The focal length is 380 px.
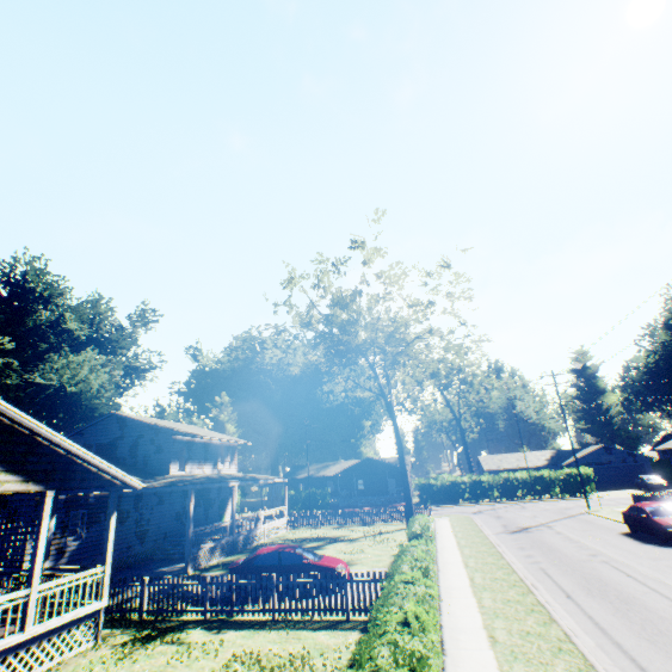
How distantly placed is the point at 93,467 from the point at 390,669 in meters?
11.2

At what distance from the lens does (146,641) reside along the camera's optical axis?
442 inches

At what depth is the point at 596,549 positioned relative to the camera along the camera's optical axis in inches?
726

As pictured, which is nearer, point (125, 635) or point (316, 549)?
point (125, 635)

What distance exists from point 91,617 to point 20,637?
2446 mm

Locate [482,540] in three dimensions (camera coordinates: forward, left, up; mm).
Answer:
(22324, -8641, -12103)

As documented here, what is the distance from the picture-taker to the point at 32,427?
10.1 m

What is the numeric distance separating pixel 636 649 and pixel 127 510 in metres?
24.3

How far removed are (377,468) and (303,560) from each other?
4389 cm

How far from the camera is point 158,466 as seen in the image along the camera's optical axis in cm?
2751

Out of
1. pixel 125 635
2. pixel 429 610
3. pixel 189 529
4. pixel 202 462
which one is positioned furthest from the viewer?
pixel 202 462

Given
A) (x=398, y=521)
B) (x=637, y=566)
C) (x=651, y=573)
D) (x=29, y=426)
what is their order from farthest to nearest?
(x=398, y=521)
(x=637, y=566)
(x=651, y=573)
(x=29, y=426)

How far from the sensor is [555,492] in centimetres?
4509

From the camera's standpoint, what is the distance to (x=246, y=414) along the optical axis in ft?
255

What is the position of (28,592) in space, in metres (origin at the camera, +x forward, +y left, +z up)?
(9.81, 8.08, -6.76)

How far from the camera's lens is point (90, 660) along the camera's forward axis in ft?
33.4

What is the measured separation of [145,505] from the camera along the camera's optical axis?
24.6 meters

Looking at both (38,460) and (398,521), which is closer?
(38,460)

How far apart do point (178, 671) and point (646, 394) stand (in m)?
89.2

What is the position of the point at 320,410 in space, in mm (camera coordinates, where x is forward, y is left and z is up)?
(76739, 3158, -15207)

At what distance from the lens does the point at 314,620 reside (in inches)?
474

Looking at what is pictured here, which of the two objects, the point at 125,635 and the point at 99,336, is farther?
the point at 99,336

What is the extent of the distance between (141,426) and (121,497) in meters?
7.22
